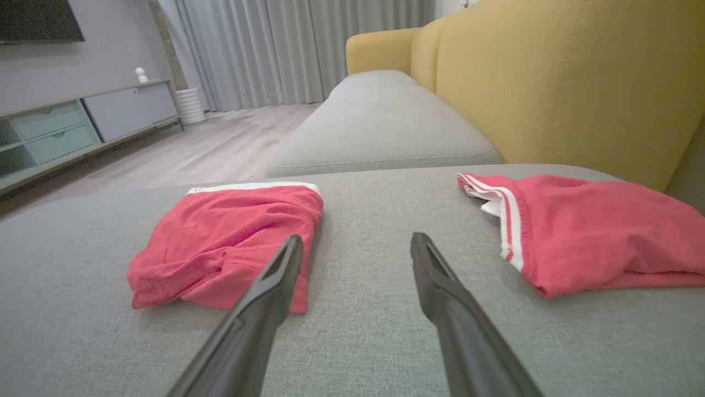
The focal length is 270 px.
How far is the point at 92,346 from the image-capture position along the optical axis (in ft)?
0.641

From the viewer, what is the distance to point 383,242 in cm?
26.0

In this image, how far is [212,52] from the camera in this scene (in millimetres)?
3375

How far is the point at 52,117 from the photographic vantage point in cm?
164.3

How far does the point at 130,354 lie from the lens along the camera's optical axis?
18.8 centimetres

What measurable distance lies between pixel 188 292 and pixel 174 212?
0.101 meters

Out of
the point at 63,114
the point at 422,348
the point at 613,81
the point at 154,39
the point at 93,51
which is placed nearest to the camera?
the point at 422,348

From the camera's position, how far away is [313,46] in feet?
10.903

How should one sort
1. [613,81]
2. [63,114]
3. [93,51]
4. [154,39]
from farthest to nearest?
[154,39] → [93,51] → [63,114] → [613,81]

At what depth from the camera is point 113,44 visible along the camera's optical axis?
237.7 cm

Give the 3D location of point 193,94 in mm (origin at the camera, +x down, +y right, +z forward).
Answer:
(-1431, -1814, 3017)

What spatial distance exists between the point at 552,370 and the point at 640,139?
0.579m

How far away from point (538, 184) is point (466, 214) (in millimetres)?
77

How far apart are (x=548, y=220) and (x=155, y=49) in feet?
13.034

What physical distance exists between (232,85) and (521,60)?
391.0 centimetres

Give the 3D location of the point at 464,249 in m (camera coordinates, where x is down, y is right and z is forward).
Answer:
(0.026, 0.101, 0.246)

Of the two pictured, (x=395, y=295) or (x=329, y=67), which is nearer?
(x=395, y=295)

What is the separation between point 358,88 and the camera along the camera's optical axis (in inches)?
58.19

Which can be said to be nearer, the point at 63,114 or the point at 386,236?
the point at 386,236

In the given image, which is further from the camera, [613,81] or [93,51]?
[93,51]

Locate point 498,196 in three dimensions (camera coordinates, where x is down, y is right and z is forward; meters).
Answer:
(-0.023, 0.140, 0.259)

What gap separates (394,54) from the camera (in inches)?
98.94

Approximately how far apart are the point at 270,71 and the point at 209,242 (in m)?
3.918
